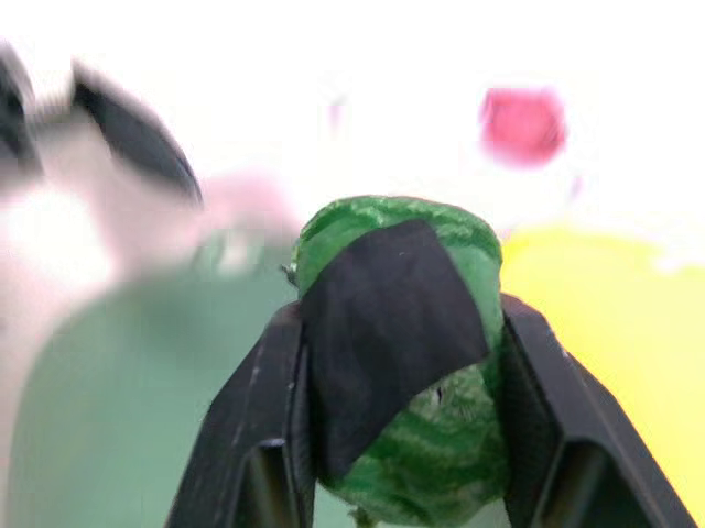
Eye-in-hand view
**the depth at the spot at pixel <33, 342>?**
20.6 centimetres

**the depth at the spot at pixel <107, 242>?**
24.0 centimetres

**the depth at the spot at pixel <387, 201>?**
8.1 centimetres

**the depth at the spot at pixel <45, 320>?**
21.3 centimetres

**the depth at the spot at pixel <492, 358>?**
6.9 centimetres

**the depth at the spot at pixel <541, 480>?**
6.1 centimetres

